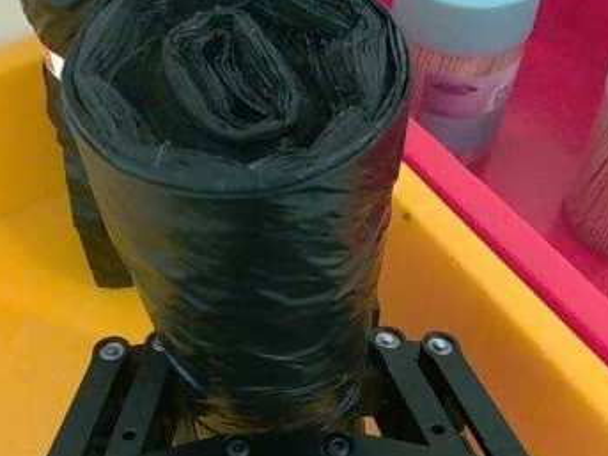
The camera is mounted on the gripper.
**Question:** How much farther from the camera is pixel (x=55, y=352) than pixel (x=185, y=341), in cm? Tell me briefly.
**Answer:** The extra depth of pixel (x=55, y=352) over pixel (x=185, y=341) is 13 centimetres.

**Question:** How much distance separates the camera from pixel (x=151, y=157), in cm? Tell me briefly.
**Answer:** Looking through the camera, pixel (x=151, y=157) is about 9 centimetres away.

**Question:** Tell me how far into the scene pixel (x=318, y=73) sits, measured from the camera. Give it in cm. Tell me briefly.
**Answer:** From the lens, pixel (x=318, y=73) is about 10 centimetres away.

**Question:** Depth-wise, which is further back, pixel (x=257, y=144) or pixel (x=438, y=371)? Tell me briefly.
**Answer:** Ranking pixel (x=257, y=144) and pixel (x=438, y=371) by depth, the farther comes out as pixel (x=438, y=371).

